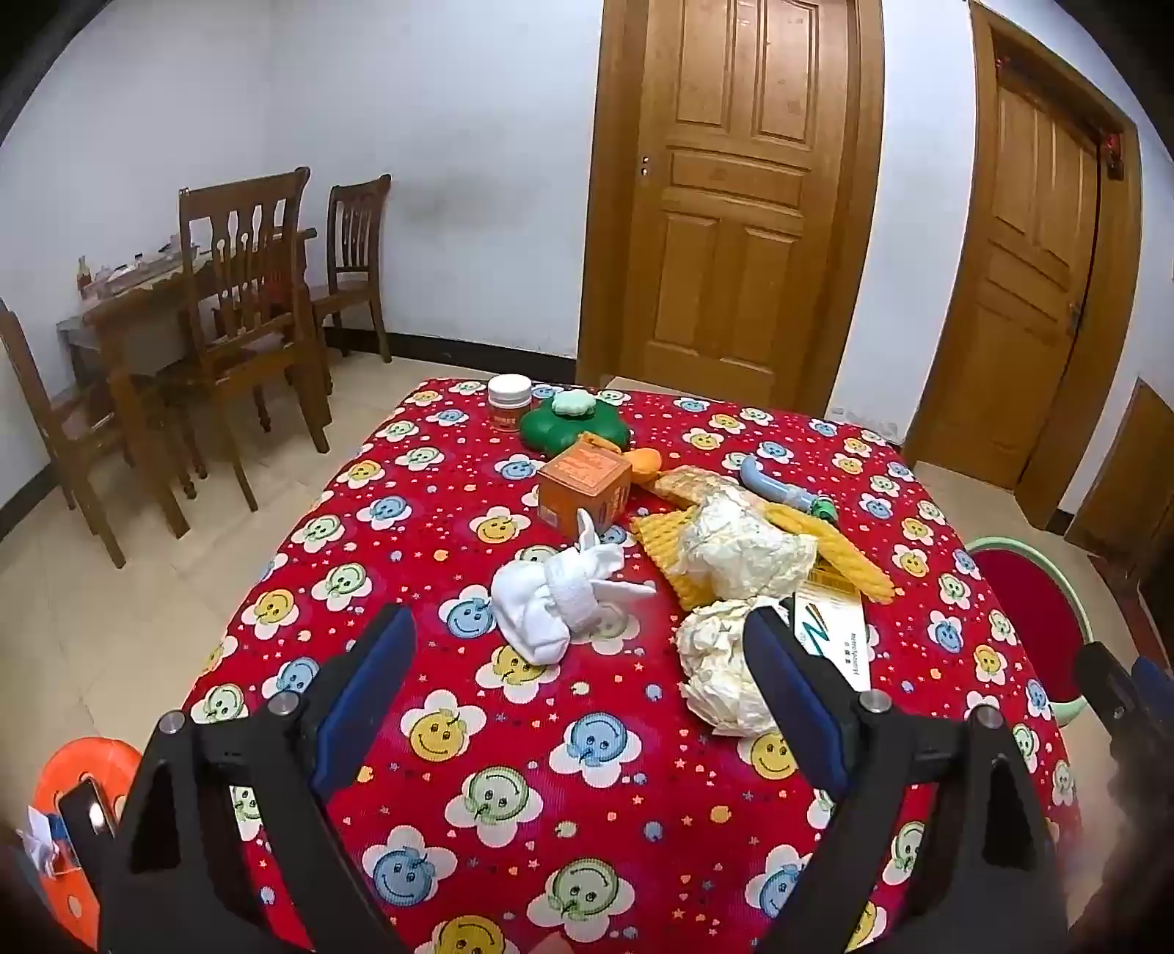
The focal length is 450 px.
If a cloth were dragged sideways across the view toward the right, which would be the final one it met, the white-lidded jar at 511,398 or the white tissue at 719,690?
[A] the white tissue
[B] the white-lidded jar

A

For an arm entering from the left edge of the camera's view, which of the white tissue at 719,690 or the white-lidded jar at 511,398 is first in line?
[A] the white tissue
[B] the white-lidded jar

B

